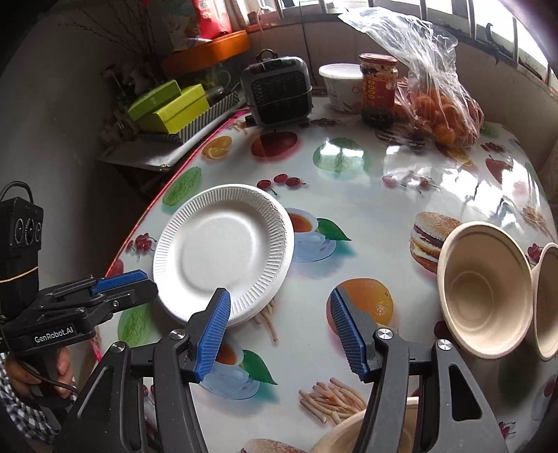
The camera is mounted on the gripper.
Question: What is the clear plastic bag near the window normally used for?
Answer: A bag like that is normally used for holding and carrying things such as food.

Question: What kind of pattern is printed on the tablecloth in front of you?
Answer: It is printed with pictures of food and drink, such as cherries, burgers and cups of tea.

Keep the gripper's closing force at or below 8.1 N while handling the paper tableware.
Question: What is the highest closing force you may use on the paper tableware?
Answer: You may use a closing force of up to 8.1 N.

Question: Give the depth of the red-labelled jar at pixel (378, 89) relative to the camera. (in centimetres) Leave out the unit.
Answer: 26

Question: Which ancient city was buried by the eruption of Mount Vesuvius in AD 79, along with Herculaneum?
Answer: Pompeii

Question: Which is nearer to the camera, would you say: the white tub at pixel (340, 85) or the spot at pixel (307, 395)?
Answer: spot at pixel (307, 395)

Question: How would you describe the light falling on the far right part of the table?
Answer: Bright, with shiny glare

